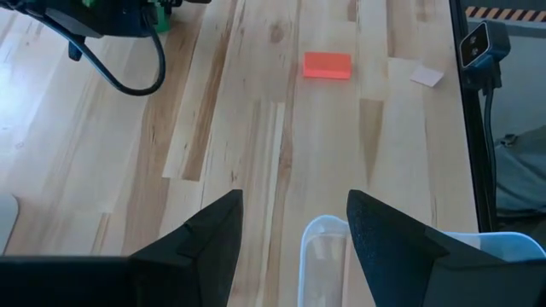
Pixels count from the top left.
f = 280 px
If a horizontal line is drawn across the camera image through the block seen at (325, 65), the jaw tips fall below it.
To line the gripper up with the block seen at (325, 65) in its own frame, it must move 1.7 inches up.
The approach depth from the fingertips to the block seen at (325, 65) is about 10.9 inches.
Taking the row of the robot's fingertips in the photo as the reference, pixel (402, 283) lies below it.
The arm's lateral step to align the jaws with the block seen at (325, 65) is 2.1 inches to the right.
